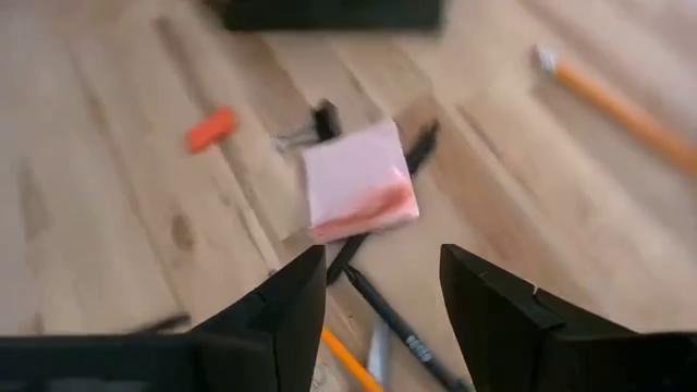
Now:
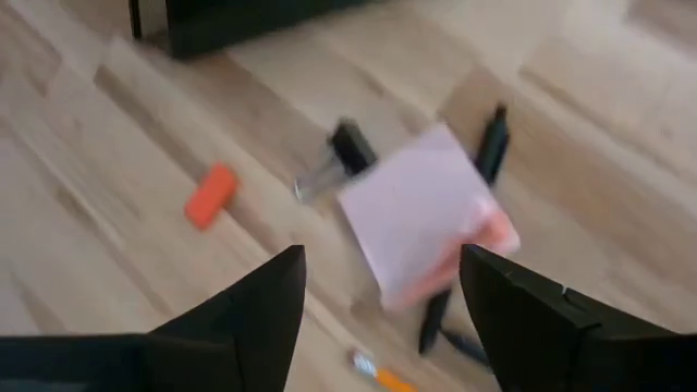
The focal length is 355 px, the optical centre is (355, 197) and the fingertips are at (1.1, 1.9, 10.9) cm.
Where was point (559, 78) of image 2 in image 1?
[479, 117]
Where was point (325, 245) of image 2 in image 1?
[282, 187]
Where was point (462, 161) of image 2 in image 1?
[398, 152]
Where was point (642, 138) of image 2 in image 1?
[520, 170]
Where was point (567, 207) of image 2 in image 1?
[458, 201]
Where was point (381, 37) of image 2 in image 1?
[371, 54]
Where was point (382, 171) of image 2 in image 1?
[342, 144]
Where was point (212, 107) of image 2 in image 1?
[237, 68]
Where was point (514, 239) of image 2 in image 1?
[416, 211]
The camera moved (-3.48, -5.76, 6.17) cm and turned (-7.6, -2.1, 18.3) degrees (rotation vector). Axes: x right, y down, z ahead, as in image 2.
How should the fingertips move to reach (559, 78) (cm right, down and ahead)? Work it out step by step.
Same point in image 1: (479, 117)
Lens distortion: small
Without the rotation = (479, 117) rotated by (7.6, 2.1, -18.3) degrees = (459, 25)
Parallax in x = 459 - 559 = -100 px
Pixels from centre = 459 - 355 = 104 px
Depth = (focal length · move right - pixels from centre · move ahead) / parallax = (355 · (-3.48) - 104 · 6.17) / (-100) = (-1235.4 - 641.68) / (-100) = -1877.08 / (-100) = 18.8 cm
Right of the camera = (x - centre x) · depth / focal length = (559 - 355) · 18.8 / 355 = 10.8 cm
Down from the camera = (y - centre y) · depth / focal length = (78 - 197) · 18.8 / 355 = -6.3 cm
From the fingertips = (right, down, depth) - fingertips = (10.8, -6.3, 18.8) - (1.1, 1.9, 10.9) = (9.7, -8.2, 7.9) cm
Between the fingers? no
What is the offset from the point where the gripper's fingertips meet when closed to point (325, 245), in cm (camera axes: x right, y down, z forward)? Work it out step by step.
Same point in image 1: (282, 187)
Lens distortion: small
Without the rotation = (282, 187) rotated by (7.6, 2.1, -18.3) degrees = (288, 162)
Parallax in y = 162 - 245 = -83 px
Pixels from centre = 162 - 197 = -35 px
Depth = (focal length · move down - pixels from centre · move ahead) / parallax = (355 · (-5.76) - (-35) · 6.17) / (-83) = (-2044.8 - (-215.95)) / (-83) = -1828.85 / (-83) = 22.0 cm
Right of the camera = (x - centre x) · depth / focal length = (325 - 355) · 22.0 / 355 = -1.9 cm
Down from the camera = (y - centre y) · depth / focal length = (245 - 197) · 22.0 / 355 = 3.0 cm
From the fingertips = (right, down, depth) - fingertips = (-1.9, 3.0, 22.0) - (1.1, 1.9, 10.9) = (-3.0, 1.1, 11.1) cm
Between the fingers? no
